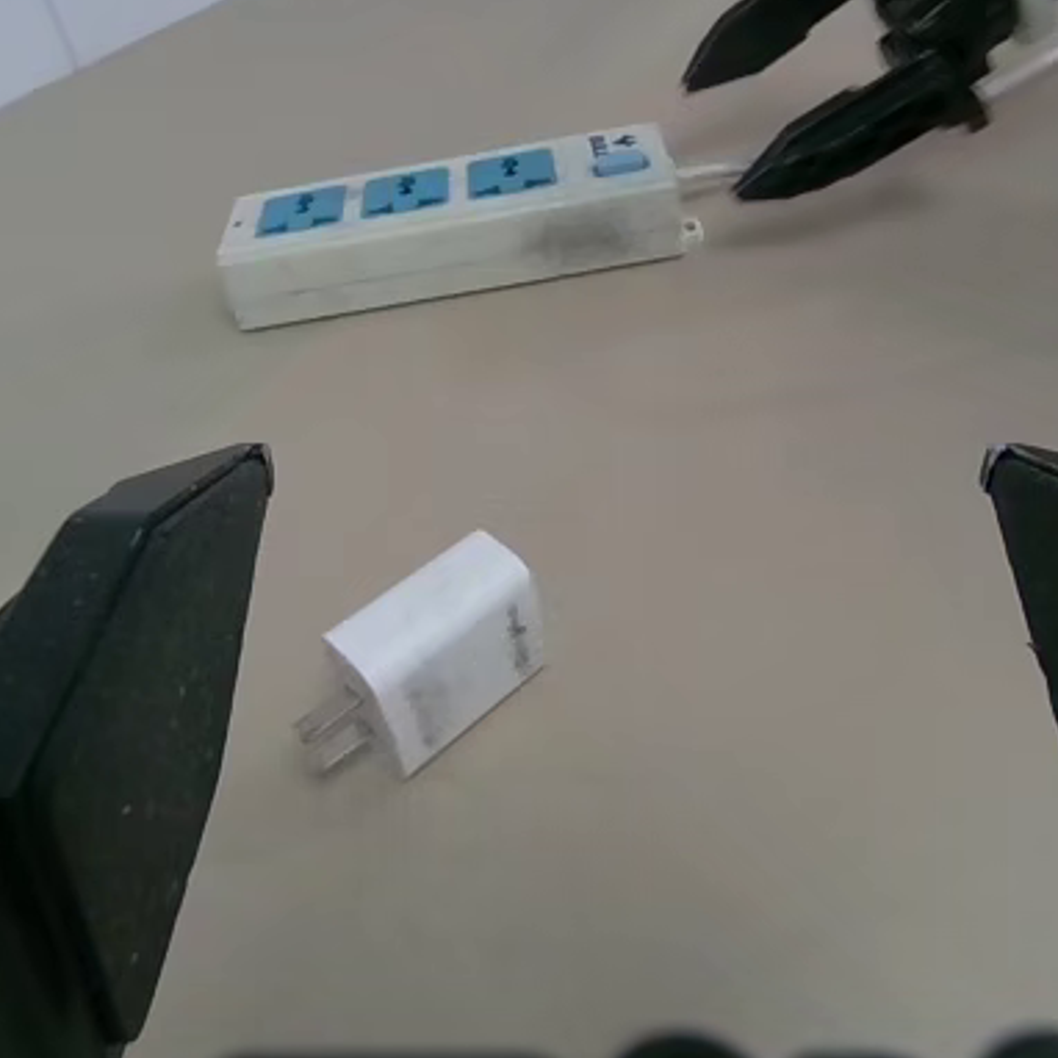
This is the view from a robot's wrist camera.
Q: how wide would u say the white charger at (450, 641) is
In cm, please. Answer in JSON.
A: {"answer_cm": 3.5}
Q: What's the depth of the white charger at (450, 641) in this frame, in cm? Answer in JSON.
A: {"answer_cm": 23.4}
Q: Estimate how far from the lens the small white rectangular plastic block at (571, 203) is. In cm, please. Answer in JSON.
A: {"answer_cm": 38.4}
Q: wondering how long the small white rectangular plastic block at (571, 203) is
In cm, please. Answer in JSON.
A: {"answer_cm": 16.3}
